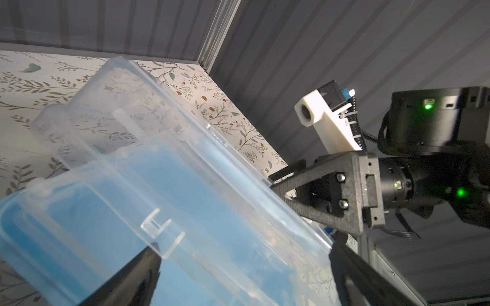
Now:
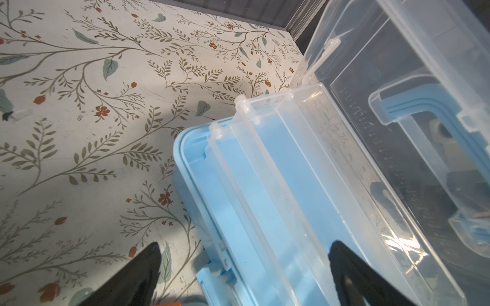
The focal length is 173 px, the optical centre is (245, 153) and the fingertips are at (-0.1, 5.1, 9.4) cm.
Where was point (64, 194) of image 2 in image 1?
out of view
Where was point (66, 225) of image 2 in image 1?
out of view
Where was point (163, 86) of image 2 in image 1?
[38, 140]
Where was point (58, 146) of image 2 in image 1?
out of view
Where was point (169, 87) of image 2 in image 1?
[46, 140]
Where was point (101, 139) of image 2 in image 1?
out of view
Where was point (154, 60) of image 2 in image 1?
[22, 114]
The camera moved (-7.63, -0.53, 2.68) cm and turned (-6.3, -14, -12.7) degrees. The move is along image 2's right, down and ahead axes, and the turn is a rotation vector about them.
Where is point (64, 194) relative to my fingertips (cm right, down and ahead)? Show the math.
Same point in image 1: out of view, so can't triangulate
Depth: about 15.0 cm
Right of the camera: about -15.8 cm
Down from the camera: about 3.4 cm
From the fingertips = (right, down, depth) - fingertips = (-15.8, 3.4, 15.0) - (-0.1, 5.1, 9.4) = (-15.7, -1.7, 5.6) cm
Would the fingertips close on that exact spot? no
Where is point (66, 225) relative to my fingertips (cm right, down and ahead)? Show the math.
Same point in image 1: out of view, so can't triangulate
Depth: about 14.4 cm
Right of the camera: about -15.0 cm
Down from the camera: about 5.6 cm
From the fingertips = (right, down, depth) - fingertips = (-15.0, 5.6, 14.4) - (-0.1, 5.1, 9.4) = (-14.9, 0.5, 5.0) cm
Would the fingertips close on that exact spot? no
